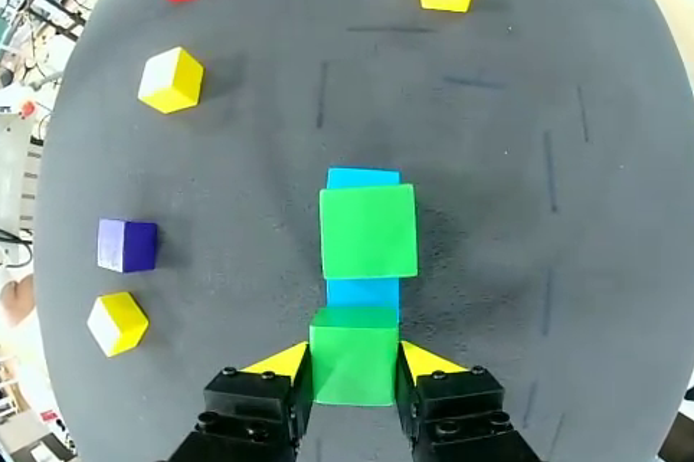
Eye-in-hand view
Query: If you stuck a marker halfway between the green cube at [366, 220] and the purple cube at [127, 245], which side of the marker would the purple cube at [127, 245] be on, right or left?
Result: left
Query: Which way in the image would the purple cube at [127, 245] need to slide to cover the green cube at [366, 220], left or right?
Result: right
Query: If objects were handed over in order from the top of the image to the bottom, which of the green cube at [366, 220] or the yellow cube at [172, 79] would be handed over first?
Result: the yellow cube
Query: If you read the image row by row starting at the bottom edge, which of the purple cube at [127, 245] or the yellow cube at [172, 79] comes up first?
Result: the purple cube
